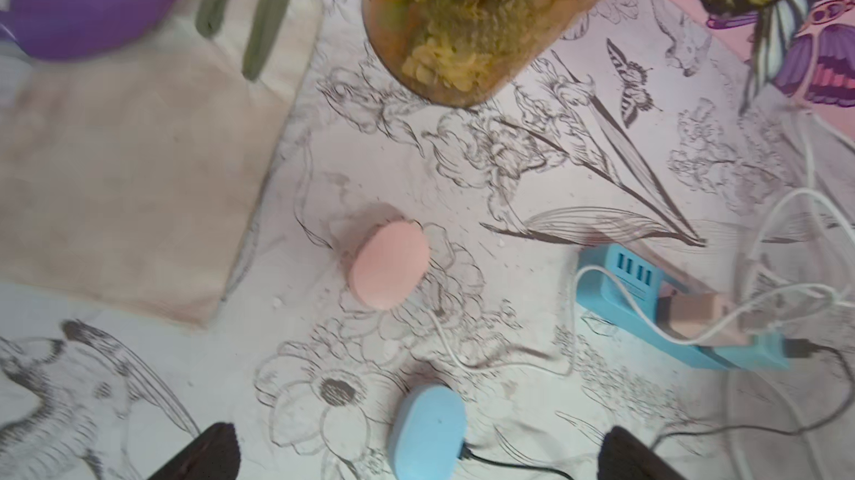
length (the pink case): 0.061 m
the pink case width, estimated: 0.043 m
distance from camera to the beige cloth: 0.212 m
